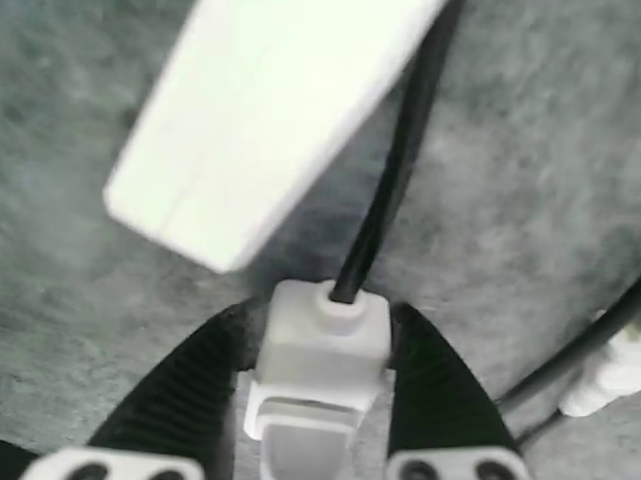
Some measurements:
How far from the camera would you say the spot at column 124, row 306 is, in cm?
12.2
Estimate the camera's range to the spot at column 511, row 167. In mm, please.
84
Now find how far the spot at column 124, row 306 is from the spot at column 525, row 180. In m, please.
0.099
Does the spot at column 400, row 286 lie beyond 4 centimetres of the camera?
yes
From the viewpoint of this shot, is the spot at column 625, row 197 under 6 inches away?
yes
